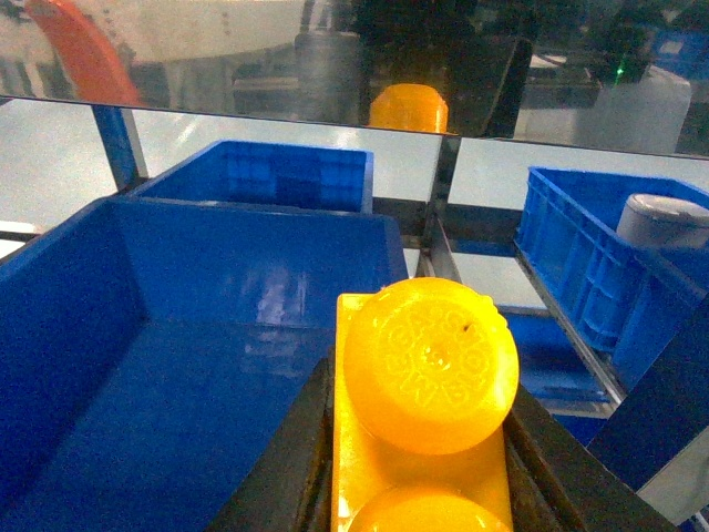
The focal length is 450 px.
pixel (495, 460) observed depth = 7.6 centimeters
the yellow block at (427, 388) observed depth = 6.5 centimeters
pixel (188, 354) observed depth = 55.6 centimeters
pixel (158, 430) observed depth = 45.7 centimeters
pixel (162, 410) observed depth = 47.9 centimeters
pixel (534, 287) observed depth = 91.7 centimeters
